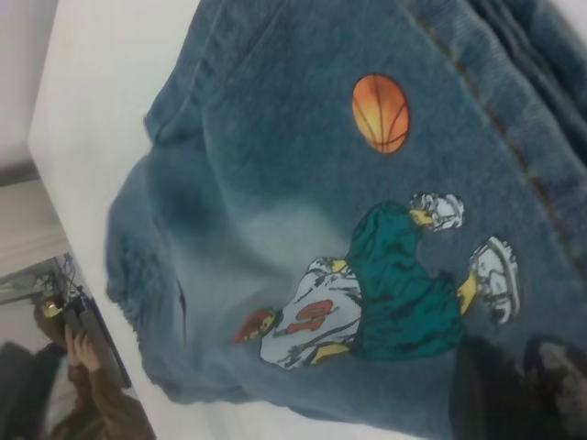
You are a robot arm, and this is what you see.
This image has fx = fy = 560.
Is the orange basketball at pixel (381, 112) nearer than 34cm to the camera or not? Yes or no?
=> yes
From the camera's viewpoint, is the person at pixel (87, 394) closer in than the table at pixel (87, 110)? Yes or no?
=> no
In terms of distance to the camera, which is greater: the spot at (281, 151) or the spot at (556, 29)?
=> spot at (281, 151)
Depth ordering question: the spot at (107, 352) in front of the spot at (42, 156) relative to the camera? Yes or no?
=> no
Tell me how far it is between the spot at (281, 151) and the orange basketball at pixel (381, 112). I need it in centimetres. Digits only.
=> 5.9
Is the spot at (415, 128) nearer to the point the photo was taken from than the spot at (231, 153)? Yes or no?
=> yes
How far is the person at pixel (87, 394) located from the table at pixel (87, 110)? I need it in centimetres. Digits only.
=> 143.1
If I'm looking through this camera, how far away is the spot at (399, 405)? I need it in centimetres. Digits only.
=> 18.4
